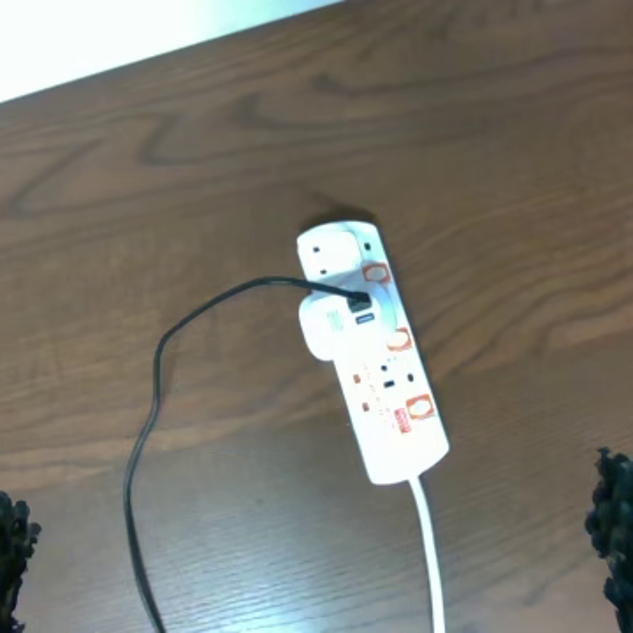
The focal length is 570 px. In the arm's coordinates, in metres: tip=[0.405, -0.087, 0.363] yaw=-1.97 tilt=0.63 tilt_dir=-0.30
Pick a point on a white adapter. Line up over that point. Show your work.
White adapter: at (359, 334)
Going straight down, the gripper lands at: (322, 448)
Gap right in the image ≈ 0.028 m
Gap up in the image ≈ 0.083 m
Image right, in the arm's axes = (cos(yaw), sin(yaw)) = (cos(-1.97), sin(-1.97)) = (-0.389, -0.921)
Image up, in the arm's axes = (-sin(yaw), cos(yaw)) = (0.921, -0.389)
Move = gap right · image right + gap up · image up = 0.028 · (-0.389, -0.921) + 0.083 · (0.921, -0.389) = (0.066, -0.058) m
Target = tip + move = (0.405, -0.087) + (0.066, -0.058) = (0.471, -0.145) m
Length of the move = √(0.066² + (-0.058)²) = 0.088 m
Lined up before the move (within 0.02 m)? 0.088 ≥ 0.02, so no
